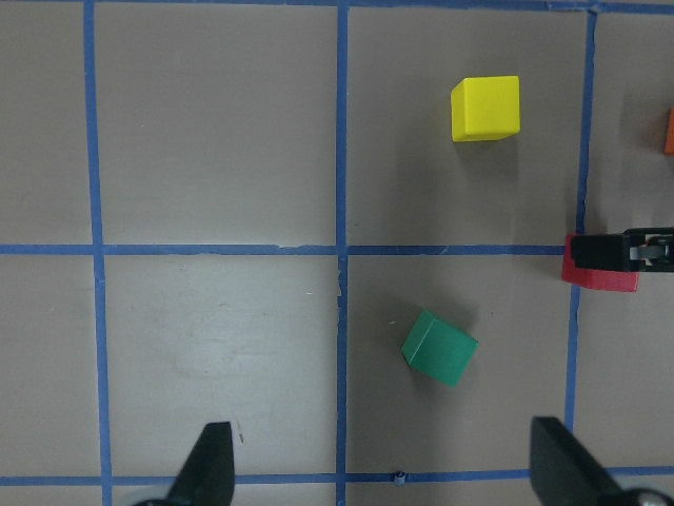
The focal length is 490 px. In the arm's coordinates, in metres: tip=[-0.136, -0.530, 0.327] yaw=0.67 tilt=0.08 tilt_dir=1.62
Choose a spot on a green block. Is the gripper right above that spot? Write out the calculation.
Green block: pixel (438, 350)
Spot straight below the gripper: (339, 296)
Error right in the picture ≈ 0.088 m
Error up in the picture ≈ -0.045 m
Picture right, in the arm's axes = (cos(yaw), sin(yaw)) = (cos(0.67), sin(0.67)) = (0.784, 0.621)
Picture up, in the arm's axes = (-sin(yaw), cos(yaw)) = (-0.621, 0.784)
Move = error right · picture right + error up · picture up = 0.088 · (0.784, 0.621) + (-0.045) · (-0.621, 0.784) = (0.097, 0.019) m
Target = tip + move = (-0.136, -0.530) + (0.097, 0.019) = (-0.039, -0.511) m
Distance to move = √(0.097² + 0.019²) = 0.099 m
Lined up (within 0.02 m)? 0.099 ≥ 0.02, so no
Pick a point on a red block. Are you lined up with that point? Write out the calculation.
Red block: pixel (588, 278)
Spot straight below the gripper: (339, 296)
Error right in the picture ≈ 0.229 m
Error up in the picture ≈ 0.018 m
Picture right, in the arm's axes = (cos(yaw), sin(yaw)) = (cos(0.67), sin(0.67)) = (0.784, 0.621)
Picture up, in the arm's axes = (-sin(yaw), cos(yaw)) = (-0.621, 0.784)
Move = error right · picture right + error up · picture up = 0.229 · (0.784, 0.621) + 0.018 · (-0.621, 0.784) = (0.168, 0.156) m
Target = tip + move = (-0.136, -0.530) + (0.168, 0.156) = (0.032, -0.374) m
Distance to move = √(0.168² + 0.156²) = 0.229 m
Lined up (within 0.02 m)? 0.229 ≥ 0.02, so no
